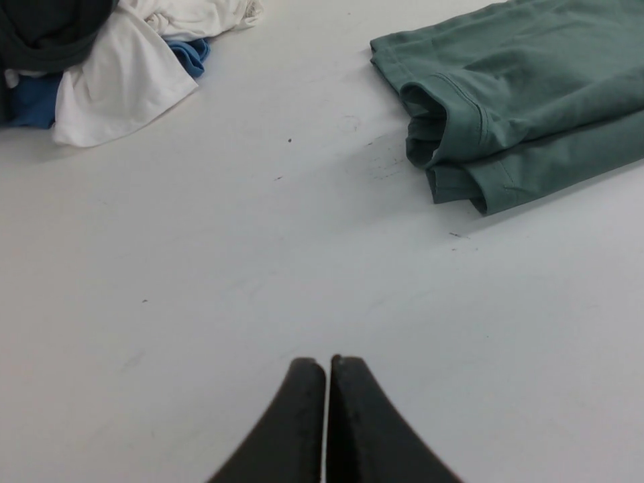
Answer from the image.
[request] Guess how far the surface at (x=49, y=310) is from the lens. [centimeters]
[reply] About 44.7 cm from the camera.
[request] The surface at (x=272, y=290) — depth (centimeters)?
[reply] The depth is 41.6 cm.
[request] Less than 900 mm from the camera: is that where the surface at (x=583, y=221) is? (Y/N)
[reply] Y
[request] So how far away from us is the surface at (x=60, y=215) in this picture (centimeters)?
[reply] Depth: 52.1 cm.
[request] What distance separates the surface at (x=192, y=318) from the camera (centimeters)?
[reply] 41.4 cm or so.
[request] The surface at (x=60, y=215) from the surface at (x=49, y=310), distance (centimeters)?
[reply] Just about 10.7 cm.
